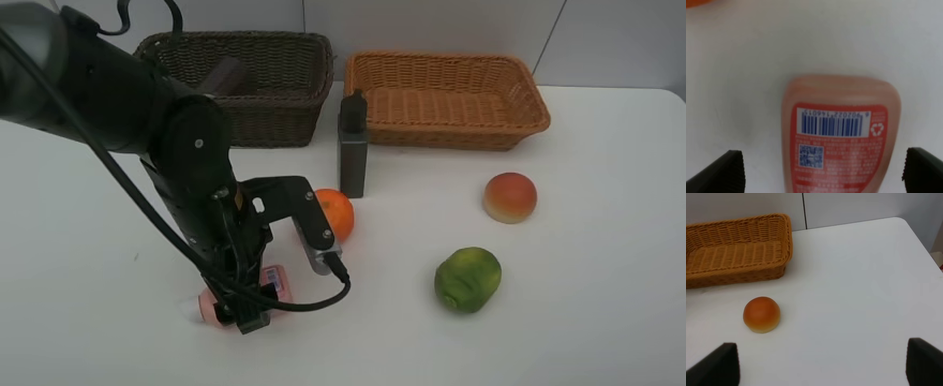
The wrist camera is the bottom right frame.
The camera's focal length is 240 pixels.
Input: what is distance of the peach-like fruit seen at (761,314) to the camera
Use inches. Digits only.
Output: 16.6
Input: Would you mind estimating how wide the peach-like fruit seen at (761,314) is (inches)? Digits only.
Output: 2.6
